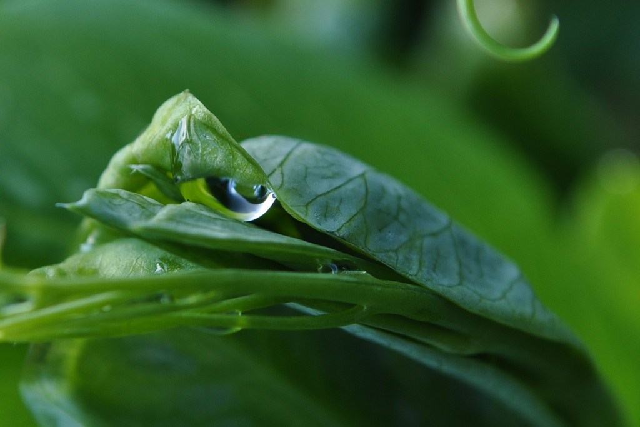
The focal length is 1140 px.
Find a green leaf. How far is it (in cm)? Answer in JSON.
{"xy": [401, 231], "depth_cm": 7.0}
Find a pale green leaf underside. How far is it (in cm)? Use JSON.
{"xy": [205, 230], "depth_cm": 6.1}
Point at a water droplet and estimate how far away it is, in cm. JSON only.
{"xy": [230, 197], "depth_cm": 6.9}
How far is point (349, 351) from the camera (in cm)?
8.9
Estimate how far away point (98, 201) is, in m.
0.063
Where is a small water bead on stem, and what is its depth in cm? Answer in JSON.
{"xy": [340, 267], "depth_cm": 6.8}
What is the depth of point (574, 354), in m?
0.079
